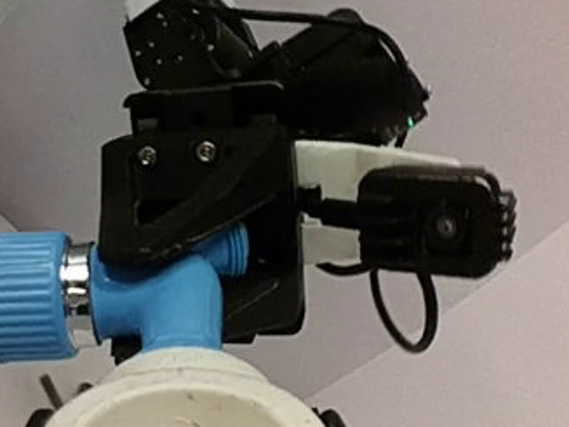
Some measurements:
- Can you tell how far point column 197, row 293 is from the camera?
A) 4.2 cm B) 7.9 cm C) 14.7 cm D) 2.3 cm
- C
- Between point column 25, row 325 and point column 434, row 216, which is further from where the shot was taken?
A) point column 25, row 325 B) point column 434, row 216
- B
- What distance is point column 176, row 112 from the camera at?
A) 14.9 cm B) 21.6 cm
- B
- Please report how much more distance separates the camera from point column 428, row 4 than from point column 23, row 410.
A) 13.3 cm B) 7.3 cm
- A
